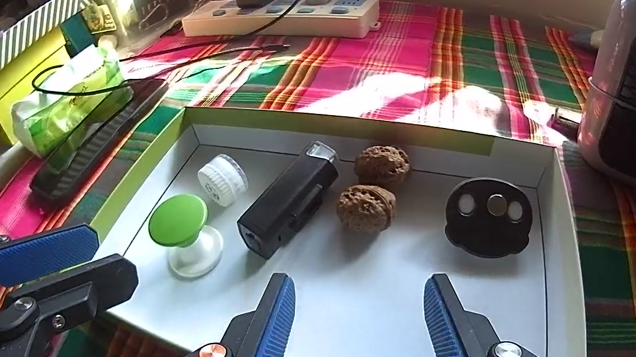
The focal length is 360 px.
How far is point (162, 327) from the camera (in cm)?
15.5
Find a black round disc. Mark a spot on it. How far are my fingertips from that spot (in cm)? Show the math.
Where the fingertips would meet: pixel (359, 291), depth ~ 12.9 cm
Black round disc: pixel (489, 217), depth ~ 17.3 cm
Ahead = object depth - fingertip depth = 17.3 - 12.9 = 4.4 cm
Right of the fingertips ~ 6.6 cm
Down from the fingertips ~ -2.4 cm
Total distance = sqrt(ahead**2 + right**2 + down**2) = sqrt(4.4**2 + 6.6**2 + (-2.4)**2) = 8.3 cm
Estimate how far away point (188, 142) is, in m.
0.234
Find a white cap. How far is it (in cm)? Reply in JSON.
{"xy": [222, 179], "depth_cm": 19.0}
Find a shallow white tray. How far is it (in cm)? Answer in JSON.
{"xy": [388, 327], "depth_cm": 15.6}
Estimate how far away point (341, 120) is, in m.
0.205
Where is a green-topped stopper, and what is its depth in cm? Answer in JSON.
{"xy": [178, 222], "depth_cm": 16.2}
